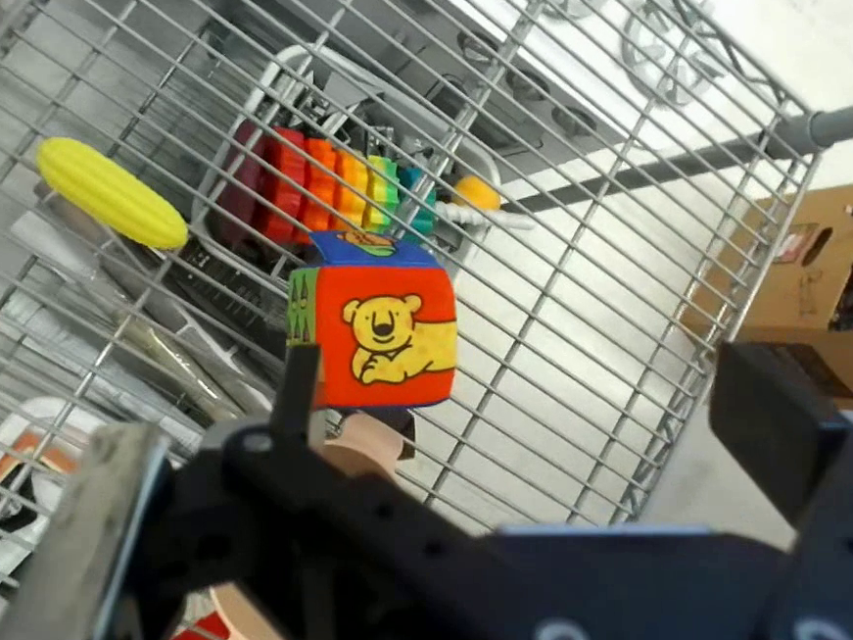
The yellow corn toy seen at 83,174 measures three centimetres across.
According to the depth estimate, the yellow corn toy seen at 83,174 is thirty-nine centimetres from the camera.
